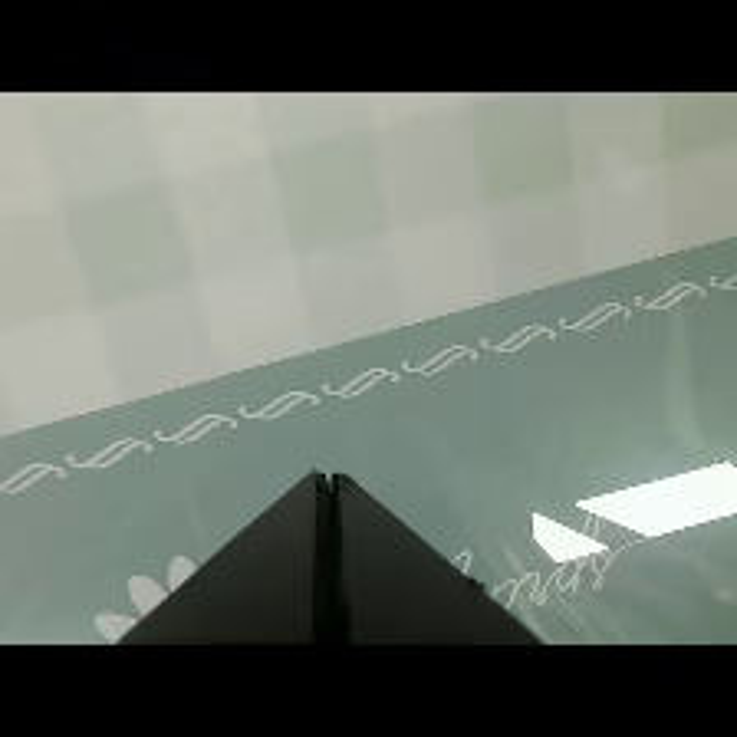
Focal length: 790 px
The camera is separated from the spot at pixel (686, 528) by 14.9 inches.
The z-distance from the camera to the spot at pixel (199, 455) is 12.8 inches.
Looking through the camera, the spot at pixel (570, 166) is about 12.6 inches away.
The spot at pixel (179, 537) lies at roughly 13.1 inches from the camera.
